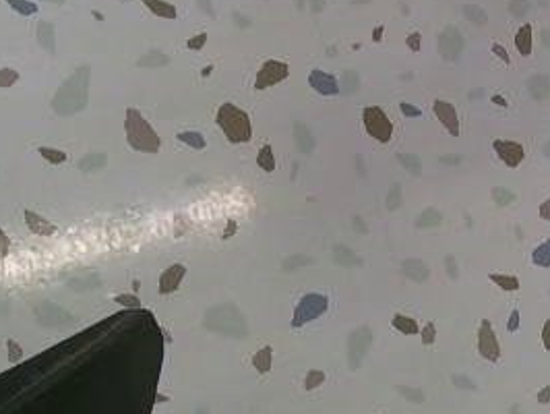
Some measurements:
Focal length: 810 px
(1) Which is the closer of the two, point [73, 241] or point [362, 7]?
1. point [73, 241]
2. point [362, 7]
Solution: 1
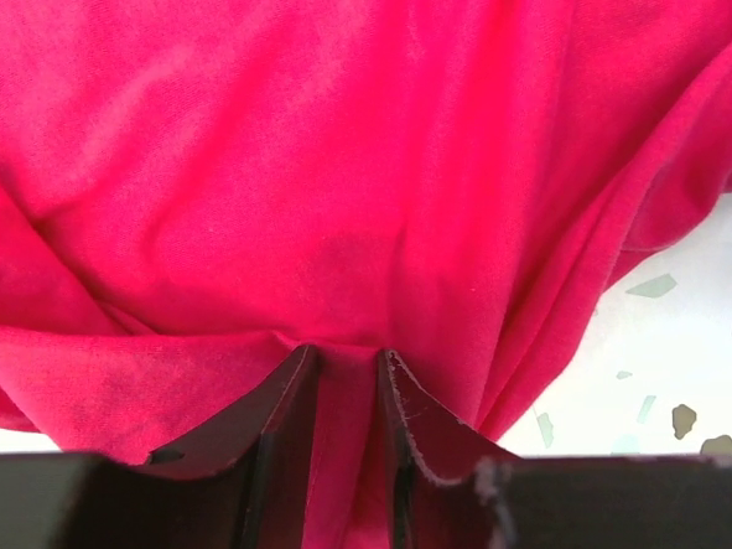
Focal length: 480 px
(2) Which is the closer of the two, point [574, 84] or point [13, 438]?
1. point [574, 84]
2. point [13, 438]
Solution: 1
